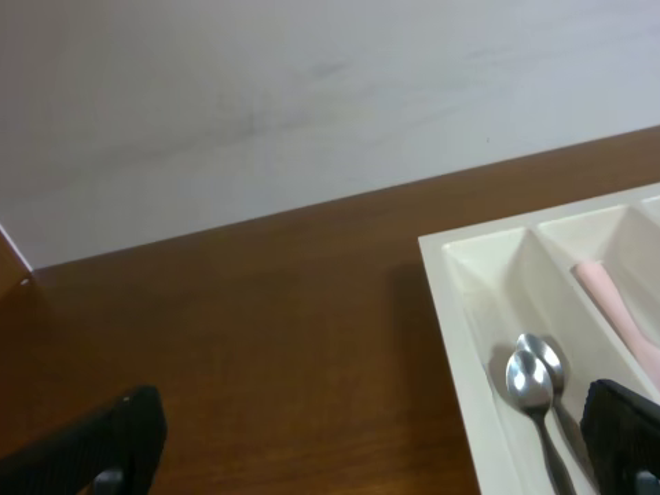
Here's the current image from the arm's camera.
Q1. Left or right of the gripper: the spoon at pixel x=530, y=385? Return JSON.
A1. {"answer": "right"}

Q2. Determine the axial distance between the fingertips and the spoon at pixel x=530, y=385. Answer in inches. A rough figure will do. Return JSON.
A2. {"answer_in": 5}

